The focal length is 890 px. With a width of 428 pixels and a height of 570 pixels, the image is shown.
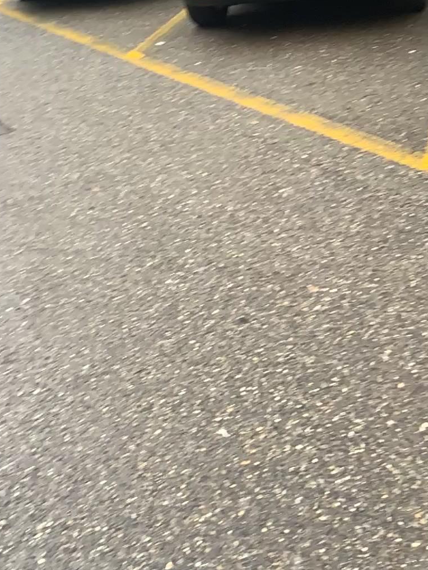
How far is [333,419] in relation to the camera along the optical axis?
2.43 metres

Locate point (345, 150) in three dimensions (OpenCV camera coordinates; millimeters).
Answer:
(625, -636, 4201)

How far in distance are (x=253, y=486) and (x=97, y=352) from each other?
0.88 metres

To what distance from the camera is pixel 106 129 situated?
16.3 ft

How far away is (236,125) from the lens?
15.6ft

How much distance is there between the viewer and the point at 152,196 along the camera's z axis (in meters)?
4.04

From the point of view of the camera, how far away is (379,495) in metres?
2.14

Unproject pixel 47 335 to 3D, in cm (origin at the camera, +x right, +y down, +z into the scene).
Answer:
(-56, 17, 308)

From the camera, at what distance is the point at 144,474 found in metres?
2.35

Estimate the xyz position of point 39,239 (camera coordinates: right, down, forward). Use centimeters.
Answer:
(-73, -19, 380)

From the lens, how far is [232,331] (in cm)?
291

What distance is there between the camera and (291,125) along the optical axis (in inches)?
182

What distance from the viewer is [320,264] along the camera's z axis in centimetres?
324
